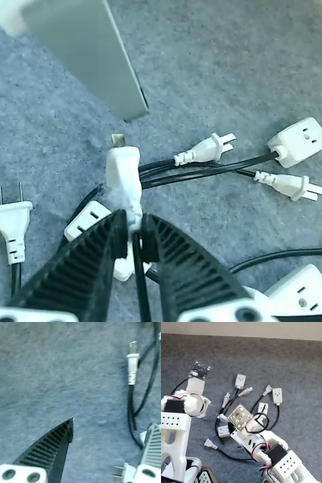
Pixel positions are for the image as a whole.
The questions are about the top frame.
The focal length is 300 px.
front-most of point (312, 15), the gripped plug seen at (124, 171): gripped plug seen at (124, 171)
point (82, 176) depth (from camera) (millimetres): 223
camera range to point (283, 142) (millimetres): 245
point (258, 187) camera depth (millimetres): 245
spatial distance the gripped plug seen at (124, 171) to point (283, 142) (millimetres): 160
